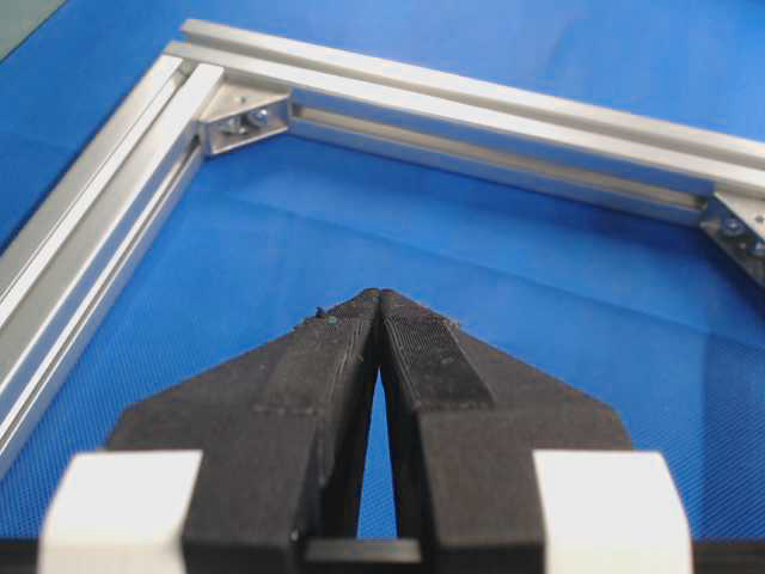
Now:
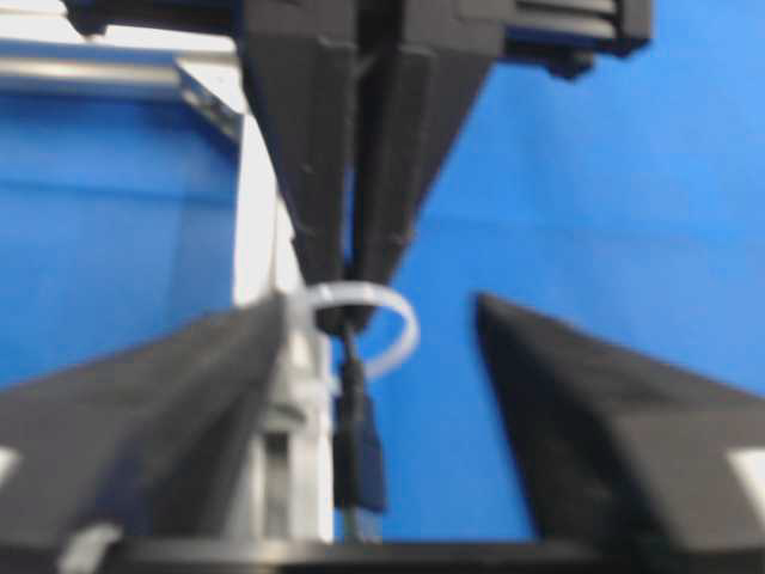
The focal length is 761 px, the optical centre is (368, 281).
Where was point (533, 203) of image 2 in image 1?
out of view
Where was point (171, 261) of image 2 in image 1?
[699, 403]
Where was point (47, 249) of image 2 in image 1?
[576, 364]
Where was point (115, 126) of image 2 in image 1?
[628, 242]
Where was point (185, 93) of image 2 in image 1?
[706, 222]
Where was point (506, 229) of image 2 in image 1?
out of view
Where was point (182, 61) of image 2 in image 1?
[718, 193]
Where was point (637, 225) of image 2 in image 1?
out of view
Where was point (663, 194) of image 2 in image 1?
out of view
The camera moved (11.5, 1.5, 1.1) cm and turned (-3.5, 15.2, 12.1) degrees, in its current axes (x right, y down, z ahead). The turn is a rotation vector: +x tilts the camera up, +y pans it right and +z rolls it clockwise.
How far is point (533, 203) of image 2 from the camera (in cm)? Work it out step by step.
Same point in image 1: out of view, so can't triangulate
Estimated depth ≈ 31.5 cm
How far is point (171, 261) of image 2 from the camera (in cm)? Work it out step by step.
Same point in image 1: (699, 403)
Lens distortion: small
With the camera's turn undone = (699, 403) rotated by (3.5, -15.2, -12.1) degrees = (491, 303)
Parallax in x = 491 − 171 = 320 px
Pixels from centre = 491 − 368 = 123 px
Depth = (focal length × move right − pixels from centre × move ahead) / parallax = (761 × 11.5 − 123 × 1.1) / 320 = (8751.5 − 135.3) / 320 = 8616.2 / 320 = 26.9 cm
